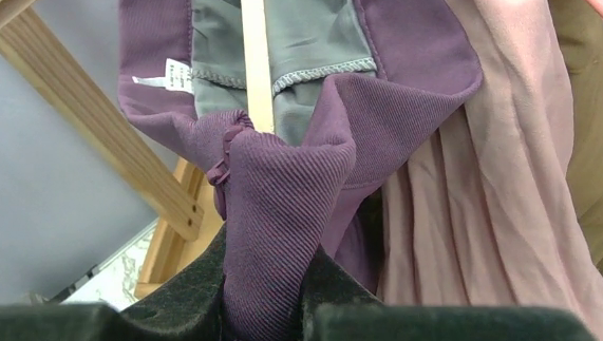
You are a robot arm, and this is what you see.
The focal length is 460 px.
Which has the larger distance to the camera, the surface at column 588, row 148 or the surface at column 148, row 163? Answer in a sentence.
Measured from the camera, the farther of the surface at column 588, row 148 and the surface at column 148, row 163 is the surface at column 148, row 163.
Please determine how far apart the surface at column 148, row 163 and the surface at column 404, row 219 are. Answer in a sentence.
The estimated distance from the surface at column 404, row 219 to the surface at column 148, row 163 is 0.408 meters.
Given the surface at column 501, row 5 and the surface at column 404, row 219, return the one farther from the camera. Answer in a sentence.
Between the surface at column 501, row 5 and the surface at column 404, row 219, the object deeper in the scene is the surface at column 404, row 219.
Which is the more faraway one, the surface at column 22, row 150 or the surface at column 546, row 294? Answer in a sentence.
In terms of distance to the camera, between the surface at column 22, row 150 and the surface at column 546, row 294 the larger belongs to the surface at column 22, row 150.
